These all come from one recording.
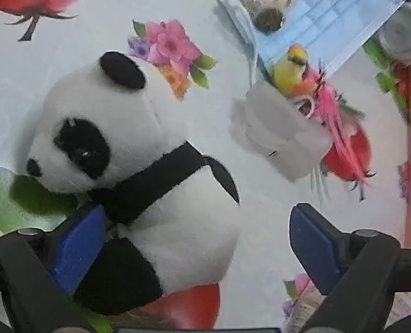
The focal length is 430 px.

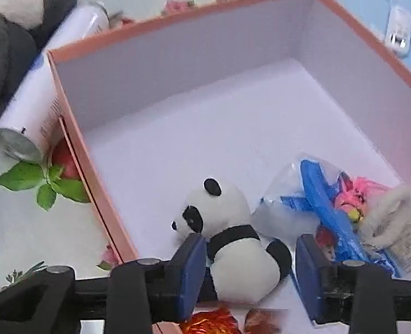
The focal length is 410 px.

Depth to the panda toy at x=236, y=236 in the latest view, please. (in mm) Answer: 330 mm
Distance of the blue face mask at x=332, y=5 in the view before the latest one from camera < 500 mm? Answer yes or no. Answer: Yes
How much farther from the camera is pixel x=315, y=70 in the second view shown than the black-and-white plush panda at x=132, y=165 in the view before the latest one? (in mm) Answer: 344 mm
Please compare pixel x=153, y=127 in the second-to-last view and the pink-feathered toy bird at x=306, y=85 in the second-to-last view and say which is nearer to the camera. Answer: Pixel x=153, y=127 in the second-to-last view
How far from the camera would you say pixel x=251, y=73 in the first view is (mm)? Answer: 287 mm
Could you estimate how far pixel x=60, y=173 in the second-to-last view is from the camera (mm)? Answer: 154 mm
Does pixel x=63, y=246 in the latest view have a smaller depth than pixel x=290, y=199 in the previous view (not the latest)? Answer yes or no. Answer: No
